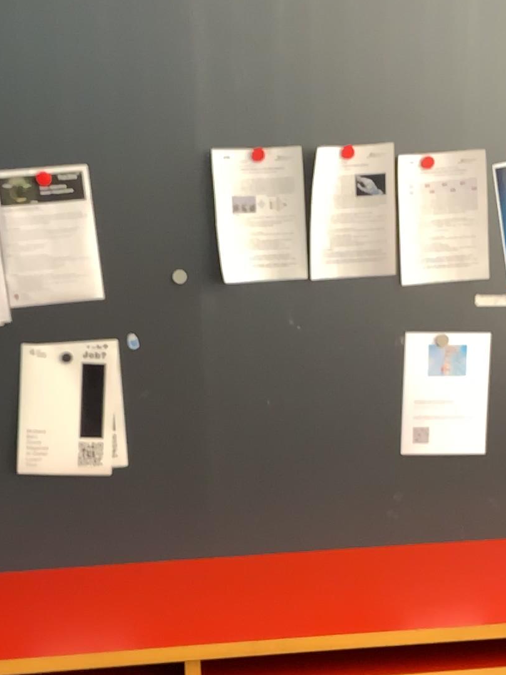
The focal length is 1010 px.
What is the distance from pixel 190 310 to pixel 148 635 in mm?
747

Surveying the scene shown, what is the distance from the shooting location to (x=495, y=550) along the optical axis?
237 cm

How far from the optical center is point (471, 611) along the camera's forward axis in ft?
6.72

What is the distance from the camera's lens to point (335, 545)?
241cm

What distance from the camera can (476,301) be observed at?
7.91 ft

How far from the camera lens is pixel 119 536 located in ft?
7.74

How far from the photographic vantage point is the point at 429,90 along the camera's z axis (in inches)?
92.9

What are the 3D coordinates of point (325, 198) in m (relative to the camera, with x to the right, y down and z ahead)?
(0.17, -0.32, 2.34)

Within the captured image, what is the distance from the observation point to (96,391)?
7.63ft

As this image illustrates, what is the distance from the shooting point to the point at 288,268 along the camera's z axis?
92.6 inches

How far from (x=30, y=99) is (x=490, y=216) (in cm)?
108

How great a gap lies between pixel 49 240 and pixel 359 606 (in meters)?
1.05

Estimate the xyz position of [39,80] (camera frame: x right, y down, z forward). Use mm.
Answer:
(-466, -560, 2256)

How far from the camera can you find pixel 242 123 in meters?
2.32

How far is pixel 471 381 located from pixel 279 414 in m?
0.48

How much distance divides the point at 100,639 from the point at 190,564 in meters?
0.41

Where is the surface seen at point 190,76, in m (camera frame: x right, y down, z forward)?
(-0.14, -0.58, 2.29)
